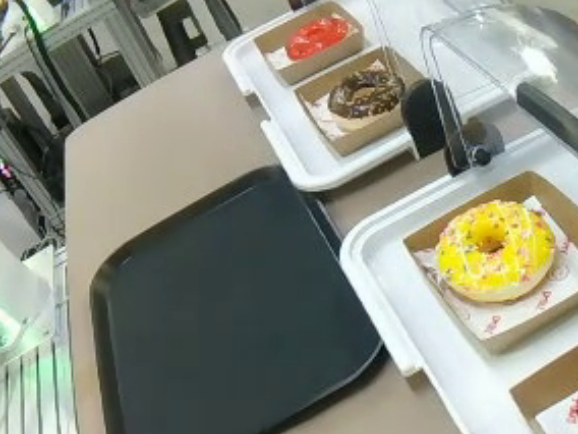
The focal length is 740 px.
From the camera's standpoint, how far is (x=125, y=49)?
2.26 m

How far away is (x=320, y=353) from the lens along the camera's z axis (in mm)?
597

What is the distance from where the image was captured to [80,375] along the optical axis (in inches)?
28.19

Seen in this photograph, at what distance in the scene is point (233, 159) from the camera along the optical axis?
0.88 m

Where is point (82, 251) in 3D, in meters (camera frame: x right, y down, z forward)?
(-0.257, 0.040, 0.886)

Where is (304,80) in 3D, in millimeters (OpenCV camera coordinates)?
(17, -177, 947)

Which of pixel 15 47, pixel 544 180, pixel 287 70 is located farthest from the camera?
pixel 15 47

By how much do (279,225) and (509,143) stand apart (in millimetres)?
244

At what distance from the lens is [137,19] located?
2.44 meters

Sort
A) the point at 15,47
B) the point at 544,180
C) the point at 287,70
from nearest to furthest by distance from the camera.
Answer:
the point at 544,180 → the point at 287,70 → the point at 15,47

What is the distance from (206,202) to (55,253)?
1.616ft

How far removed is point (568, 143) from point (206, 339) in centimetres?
40.9

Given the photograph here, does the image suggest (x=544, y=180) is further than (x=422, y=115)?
No

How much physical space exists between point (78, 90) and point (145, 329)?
195.2cm

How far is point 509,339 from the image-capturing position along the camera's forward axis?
50.5 centimetres

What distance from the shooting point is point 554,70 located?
46.4 centimetres

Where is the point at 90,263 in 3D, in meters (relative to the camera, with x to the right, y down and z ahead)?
(-0.237, 0.053, 0.854)

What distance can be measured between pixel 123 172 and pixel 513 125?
1.810 feet

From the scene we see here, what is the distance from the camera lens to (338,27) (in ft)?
3.16

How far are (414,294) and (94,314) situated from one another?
0.36 meters

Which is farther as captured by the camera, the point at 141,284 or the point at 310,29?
the point at 310,29

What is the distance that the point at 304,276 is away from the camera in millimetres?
676

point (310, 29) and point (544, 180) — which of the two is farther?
point (310, 29)
